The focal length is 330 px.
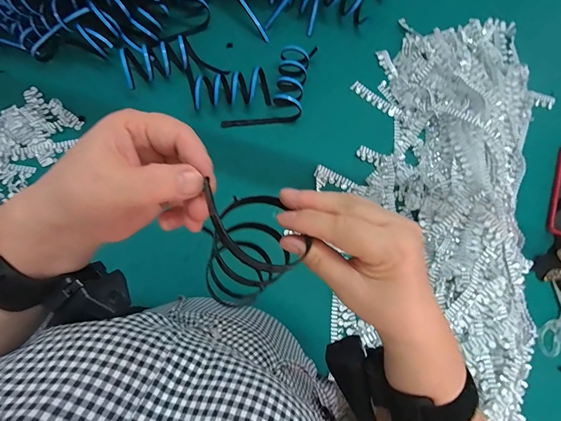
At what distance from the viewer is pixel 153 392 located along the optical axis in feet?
0.650

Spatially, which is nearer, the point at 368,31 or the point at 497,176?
the point at 497,176

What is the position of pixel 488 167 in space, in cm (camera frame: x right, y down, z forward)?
(32.0, -6.6, 50.8)

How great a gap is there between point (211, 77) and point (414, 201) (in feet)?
1.277

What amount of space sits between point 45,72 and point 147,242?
15.50 inches

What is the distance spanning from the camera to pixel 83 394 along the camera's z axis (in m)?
0.179

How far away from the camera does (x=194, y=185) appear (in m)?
0.181

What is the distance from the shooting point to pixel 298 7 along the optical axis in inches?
24.88

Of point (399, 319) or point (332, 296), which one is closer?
point (399, 319)

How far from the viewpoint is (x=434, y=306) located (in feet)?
0.696

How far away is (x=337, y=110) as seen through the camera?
1.913 ft

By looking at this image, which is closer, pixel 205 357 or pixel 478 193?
pixel 205 357

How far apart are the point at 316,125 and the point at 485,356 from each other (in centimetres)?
42.9

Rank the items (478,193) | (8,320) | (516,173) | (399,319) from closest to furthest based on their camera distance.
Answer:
(399,319) → (8,320) → (478,193) → (516,173)

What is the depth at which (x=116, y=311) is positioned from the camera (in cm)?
23.4

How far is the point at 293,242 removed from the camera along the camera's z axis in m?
0.216

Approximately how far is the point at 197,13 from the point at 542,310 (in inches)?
30.63

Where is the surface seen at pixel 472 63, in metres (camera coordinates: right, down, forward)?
(0.336, -0.257, 0.578)

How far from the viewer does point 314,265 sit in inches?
8.53

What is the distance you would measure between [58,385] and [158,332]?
6.4cm

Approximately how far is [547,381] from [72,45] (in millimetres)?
947

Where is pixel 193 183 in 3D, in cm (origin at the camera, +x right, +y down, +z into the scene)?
(-4.8, -1.5, 18.0)

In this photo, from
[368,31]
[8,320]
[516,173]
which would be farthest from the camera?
[368,31]
